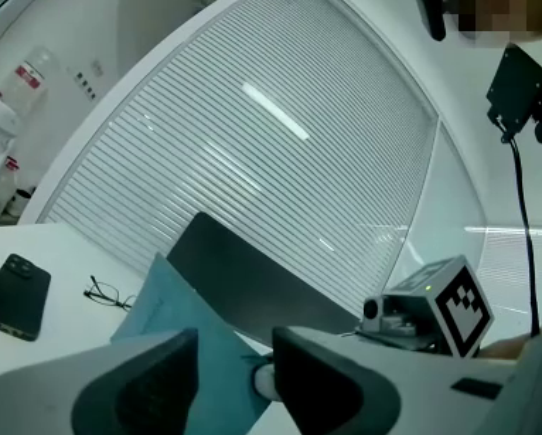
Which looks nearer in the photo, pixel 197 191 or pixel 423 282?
pixel 423 282

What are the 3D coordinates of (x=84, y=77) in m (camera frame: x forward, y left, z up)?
(1.317, 1.679, 1.351)

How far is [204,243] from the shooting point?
0.55 meters

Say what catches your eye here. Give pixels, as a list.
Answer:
- teal cover (204, 349)

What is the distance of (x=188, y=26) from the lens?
0.55 meters

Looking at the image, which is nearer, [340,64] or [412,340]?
[412,340]

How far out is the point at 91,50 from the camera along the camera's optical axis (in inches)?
46.04

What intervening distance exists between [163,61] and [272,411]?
3.072 ft

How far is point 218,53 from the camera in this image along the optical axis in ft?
2.06

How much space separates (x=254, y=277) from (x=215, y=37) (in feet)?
2.76

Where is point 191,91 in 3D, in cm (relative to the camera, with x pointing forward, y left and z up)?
(59.1, 24.0, 40.5)

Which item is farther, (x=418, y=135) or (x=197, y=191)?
(x=418, y=135)

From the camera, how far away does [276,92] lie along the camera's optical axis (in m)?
0.72

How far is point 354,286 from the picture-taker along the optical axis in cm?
85.9

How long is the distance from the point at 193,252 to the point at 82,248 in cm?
28.3

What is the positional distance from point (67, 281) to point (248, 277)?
17.73 inches

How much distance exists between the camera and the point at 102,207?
48.2cm

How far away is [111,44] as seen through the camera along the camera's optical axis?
135.2cm
